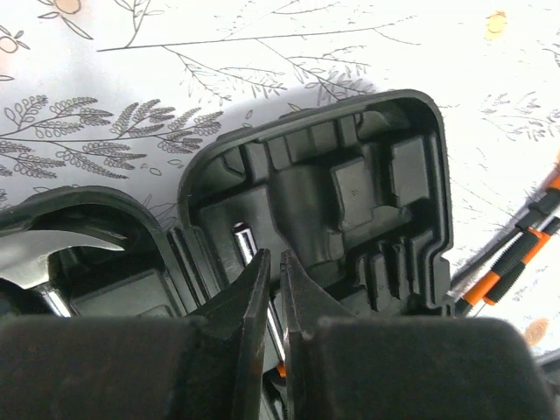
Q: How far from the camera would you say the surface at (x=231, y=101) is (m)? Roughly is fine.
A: 0.17
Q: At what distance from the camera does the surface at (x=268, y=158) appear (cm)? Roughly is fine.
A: 16
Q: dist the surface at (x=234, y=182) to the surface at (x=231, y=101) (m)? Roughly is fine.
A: 0.04
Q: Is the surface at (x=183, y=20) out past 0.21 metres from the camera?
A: No
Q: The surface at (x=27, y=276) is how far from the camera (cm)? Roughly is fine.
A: 13
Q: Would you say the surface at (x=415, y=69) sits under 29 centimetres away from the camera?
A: Yes
